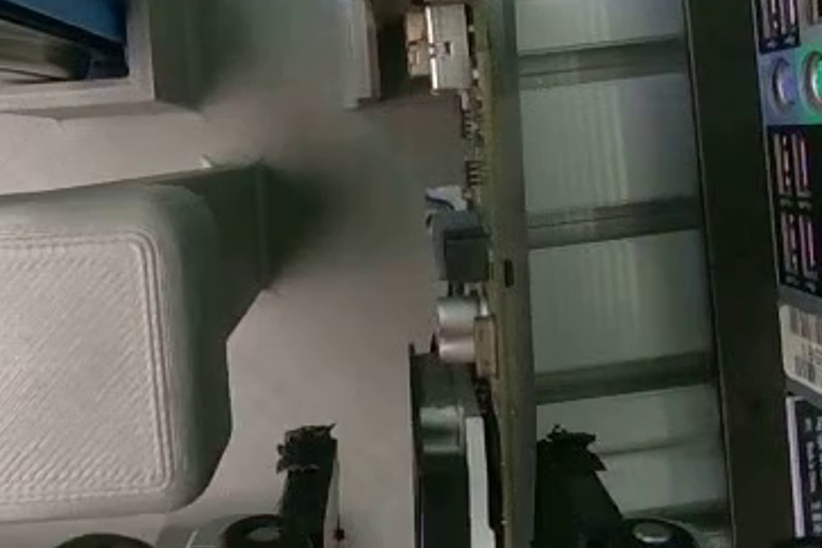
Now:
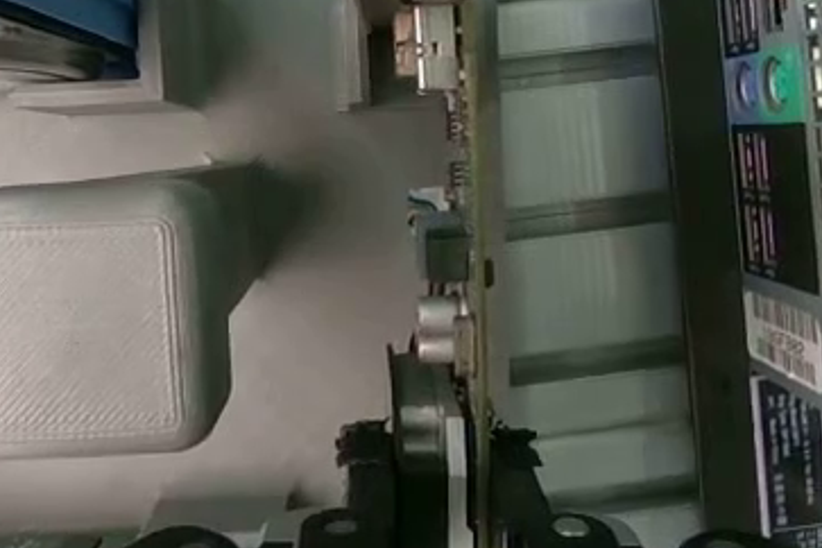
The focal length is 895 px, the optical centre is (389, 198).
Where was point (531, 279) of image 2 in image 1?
[549, 291]
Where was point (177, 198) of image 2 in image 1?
[160, 209]
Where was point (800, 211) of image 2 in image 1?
out of view
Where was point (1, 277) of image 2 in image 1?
out of view
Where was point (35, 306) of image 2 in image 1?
out of view
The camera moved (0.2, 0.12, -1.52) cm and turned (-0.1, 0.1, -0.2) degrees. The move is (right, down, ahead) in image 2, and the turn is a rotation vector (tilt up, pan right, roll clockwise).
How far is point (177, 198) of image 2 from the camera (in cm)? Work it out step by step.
In image 1: (160, 209)
Lens distortion: small
With the camera's turn undone = (160, 209) rotated by (0.1, -0.1, 0.2) degrees = (158, 207)
Shift in x = 158 - 177 = -19 px
Pixels from centre = 158 - 389 = -231 px
Depth = (focal length · move right - pixels from centre · move ahead) / shift = (895 · 0.2 - (-231) · (-1.52)) / (-19) = (179 - 351.12) / (-19) = -172.12 / (-19) = 9.1 cm
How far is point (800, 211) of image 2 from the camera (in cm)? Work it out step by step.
In image 1: out of view, so can't triangulate
Estimated depth ≈ 19.1 cm
